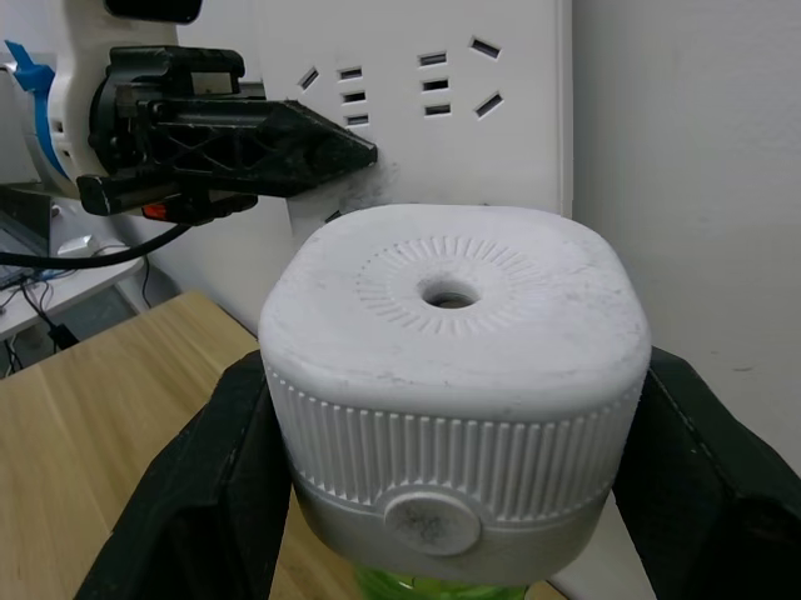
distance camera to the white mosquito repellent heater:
2.4 inches
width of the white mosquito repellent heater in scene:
2.0 inches
